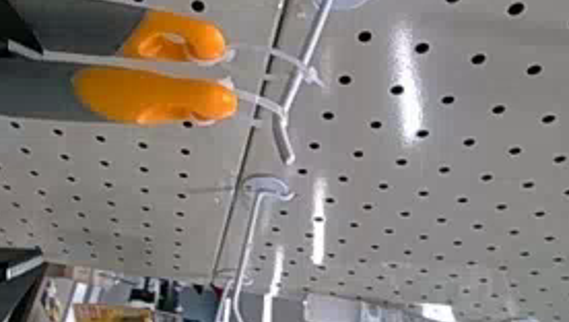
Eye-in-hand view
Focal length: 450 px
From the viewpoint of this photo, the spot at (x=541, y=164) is 29.7 cm away.
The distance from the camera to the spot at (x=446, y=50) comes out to 22.9 cm.
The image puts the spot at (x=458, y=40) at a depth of 22.4 cm.
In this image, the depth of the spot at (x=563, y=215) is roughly 34.3 cm.
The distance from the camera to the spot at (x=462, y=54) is 23.0 cm.
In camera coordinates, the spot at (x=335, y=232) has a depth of 38.1 cm.
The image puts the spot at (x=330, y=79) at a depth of 24.5 cm.
